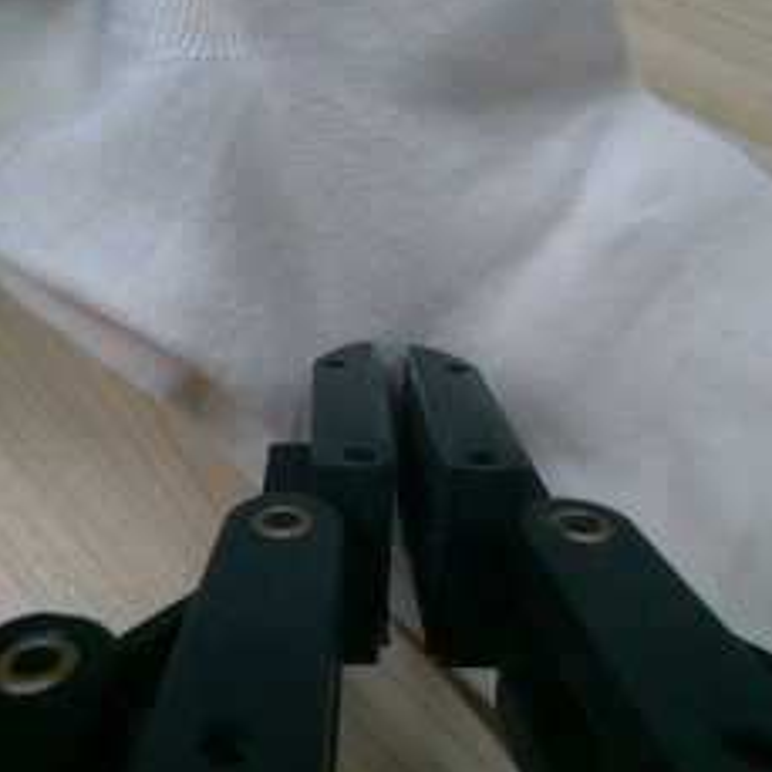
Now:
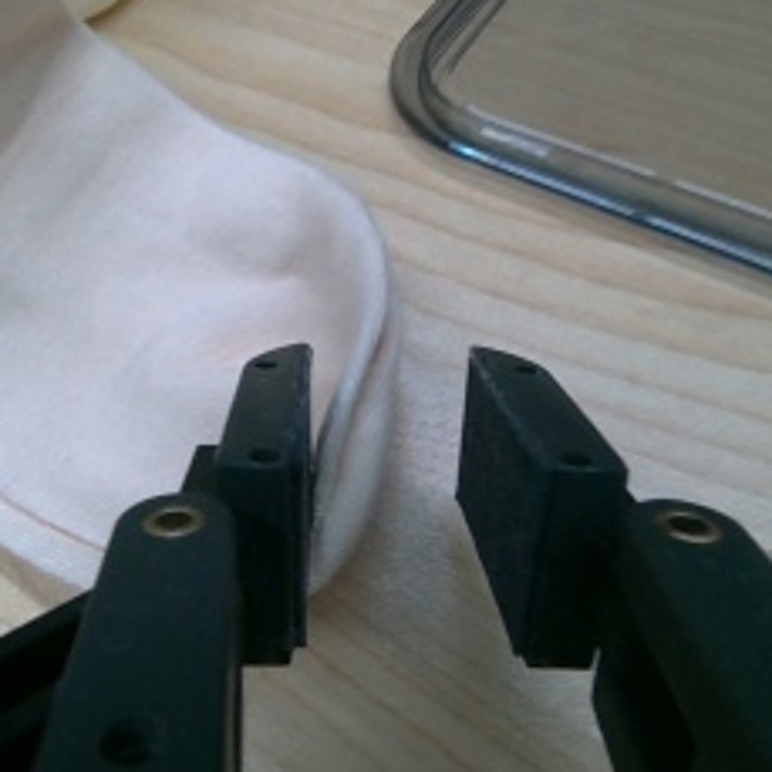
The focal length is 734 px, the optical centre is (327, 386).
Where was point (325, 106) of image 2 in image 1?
[710, 110]
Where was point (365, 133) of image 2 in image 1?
[767, 147]
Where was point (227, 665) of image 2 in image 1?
on the gripper
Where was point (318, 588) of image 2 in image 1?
hidden
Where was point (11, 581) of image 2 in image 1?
hidden
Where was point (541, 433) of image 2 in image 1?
on the gripper
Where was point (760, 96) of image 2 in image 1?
out of view
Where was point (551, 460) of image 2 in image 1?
on the gripper
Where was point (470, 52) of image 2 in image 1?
out of view
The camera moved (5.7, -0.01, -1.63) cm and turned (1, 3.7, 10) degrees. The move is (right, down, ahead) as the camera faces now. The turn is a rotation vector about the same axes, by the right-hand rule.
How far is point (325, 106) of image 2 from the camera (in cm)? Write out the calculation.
In image 1: (710, 110)
Lens distortion: small
Without the rotation = (710, 110) rotated by (-1, -3.7, -10) degrees = (599, 76)
Disparity in x = 599 - 325 = 274 px
Pixels from centre = 599 - 327 = 272 px
Depth = (focal length × move right - pixels from centre × move ahead) / disparity = (734 × 5.7 - 272 × (-1.63)) / 274 = (4183.8 - (-443.36)) / 274 = 4627.16 / 274 = 16.9 cm
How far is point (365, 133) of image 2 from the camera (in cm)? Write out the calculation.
In image 1: (767, 147)
Lens distortion: small
Without the rotation = (767, 147) rotated by (-1, -3.7, -10) degrees = (658, 103)
Disparity in x = 658 - 365 = 293 px
Pixels from centre = 658 - 327 = 331 px
Depth = (focal length × move right - pixels from centre × move ahead) / disparity = (734 × 5.7 - 331 × (-1.63)) / 293 = (4183.8 - (-539.53)) / 293 = 4723.33 / 293 = 16.1 cm
